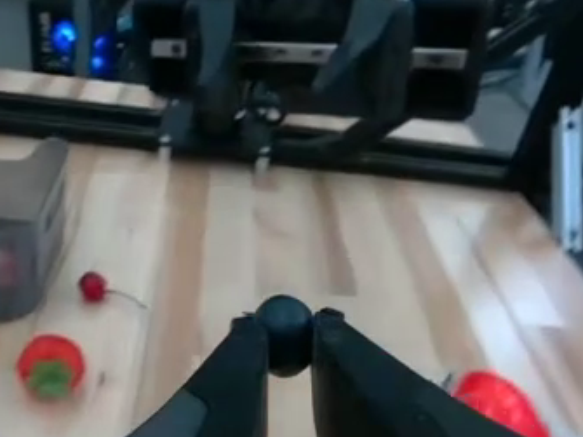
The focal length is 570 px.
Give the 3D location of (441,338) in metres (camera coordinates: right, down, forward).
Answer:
(0.115, 0.094, 0.451)

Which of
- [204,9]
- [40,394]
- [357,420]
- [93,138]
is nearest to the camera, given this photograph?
[357,420]

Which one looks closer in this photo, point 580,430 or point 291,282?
point 580,430

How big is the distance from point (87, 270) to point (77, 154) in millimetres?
194

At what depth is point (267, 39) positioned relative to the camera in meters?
0.30

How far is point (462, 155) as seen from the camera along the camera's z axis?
70.8 centimetres

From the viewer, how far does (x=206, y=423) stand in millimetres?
63

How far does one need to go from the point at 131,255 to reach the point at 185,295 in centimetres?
6.5

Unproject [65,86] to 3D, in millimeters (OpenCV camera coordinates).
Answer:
(-290, -169, 698)

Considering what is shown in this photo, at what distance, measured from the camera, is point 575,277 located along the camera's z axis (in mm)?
567

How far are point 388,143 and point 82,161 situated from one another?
1.160 feet

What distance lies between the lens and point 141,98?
0.69m

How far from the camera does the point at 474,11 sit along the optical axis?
0.28 meters

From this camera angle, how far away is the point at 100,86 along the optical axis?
0.71 m

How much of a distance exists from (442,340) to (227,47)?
0.954ft

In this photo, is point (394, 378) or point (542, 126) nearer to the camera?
point (394, 378)

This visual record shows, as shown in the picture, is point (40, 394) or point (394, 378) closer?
point (394, 378)

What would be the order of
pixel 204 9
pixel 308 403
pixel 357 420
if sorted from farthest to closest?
pixel 308 403, pixel 204 9, pixel 357 420

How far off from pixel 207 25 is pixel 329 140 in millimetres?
375

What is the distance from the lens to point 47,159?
1.438 feet

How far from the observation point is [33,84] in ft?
2.26

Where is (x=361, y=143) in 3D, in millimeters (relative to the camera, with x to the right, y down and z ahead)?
(76, -84, 653)

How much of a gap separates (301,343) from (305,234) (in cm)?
42.8
